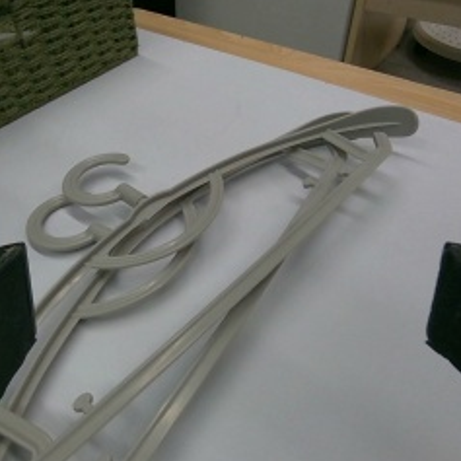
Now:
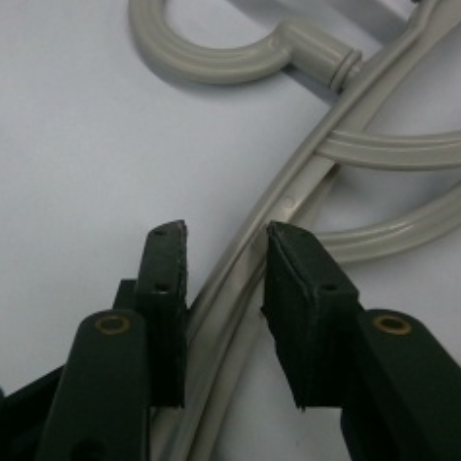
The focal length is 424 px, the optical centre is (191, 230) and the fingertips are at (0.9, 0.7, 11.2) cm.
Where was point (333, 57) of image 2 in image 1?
[107, 234]
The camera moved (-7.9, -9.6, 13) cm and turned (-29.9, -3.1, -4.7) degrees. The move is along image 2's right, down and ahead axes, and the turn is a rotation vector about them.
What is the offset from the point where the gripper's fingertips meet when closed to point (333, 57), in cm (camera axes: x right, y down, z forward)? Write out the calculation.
Match in image 1: (107, 234)
Lens distortion: small
Without the rotation = (107, 234) rotated by (29.9, 3.1, 4.7) degrees = (130, -15)
Parallax in x = 130 - 333 = -203 px
Pixels from centre = 130 - 191 = -61 px
Depth = (focal length × move right - pixels from centre × move ahead) / parallax = (424 × (-7.9) - (-61) × 13) / (-203) = (-3349.6 - (-793)) / (-203) = -2556.6 / (-203) = 12.6 cm
Right of the camera = (x - centre x) × depth / focal length = (333 - 191) × 12.6 / 424 = 4.2 cm
Down from the camera = (y - centre y) × depth / focal length = (57 - 230) × 12.6 / 424 = -5.1 cm
Offset = (right, down, depth) - fingertips = (4.2, -5.1, 12.6) - (0.9, 0.7, 11.2) = (3.3, -5.8, 1.4) cm
If I closed now, would that point be between the fingertips? no
